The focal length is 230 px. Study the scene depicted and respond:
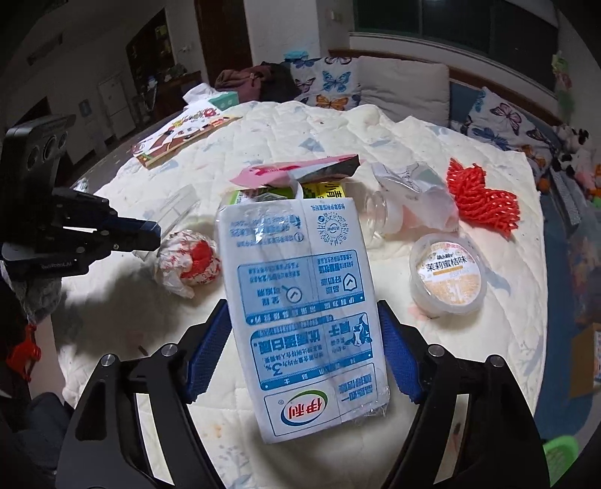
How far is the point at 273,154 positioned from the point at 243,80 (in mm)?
1517

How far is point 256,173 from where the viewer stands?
0.176 m

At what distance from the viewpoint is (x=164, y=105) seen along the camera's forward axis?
211.0 cm

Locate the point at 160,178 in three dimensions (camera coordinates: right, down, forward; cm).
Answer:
(-25.3, -11.5, 34.5)

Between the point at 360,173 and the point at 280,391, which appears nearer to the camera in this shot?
the point at 280,391

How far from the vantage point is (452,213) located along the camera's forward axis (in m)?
0.165

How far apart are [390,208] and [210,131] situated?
1.456 ft

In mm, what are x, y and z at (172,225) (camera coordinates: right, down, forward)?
(-111, -15, 174)

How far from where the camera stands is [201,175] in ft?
1.065

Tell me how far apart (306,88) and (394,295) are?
5.427 feet

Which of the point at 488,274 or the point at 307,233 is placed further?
the point at 488,274

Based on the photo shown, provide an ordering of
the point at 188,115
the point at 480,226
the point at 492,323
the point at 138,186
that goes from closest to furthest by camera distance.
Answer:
the point at 492,323 < the point at 480,226 < the point at 138,186 < the point at 188,115

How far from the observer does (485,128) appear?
85.1 centimetres

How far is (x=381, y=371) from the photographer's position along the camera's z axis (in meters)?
0.093

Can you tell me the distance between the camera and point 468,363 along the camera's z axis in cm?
6.4

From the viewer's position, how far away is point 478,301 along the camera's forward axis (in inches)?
4.84

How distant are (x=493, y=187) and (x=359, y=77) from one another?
53.43 inches

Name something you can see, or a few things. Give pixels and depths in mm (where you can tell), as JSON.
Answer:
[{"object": "green stool", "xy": [559, 455]}, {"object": "red foam net", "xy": [482, 199]}, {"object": "white-and-blue milk carton", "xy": [301, 301], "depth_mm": 92}]
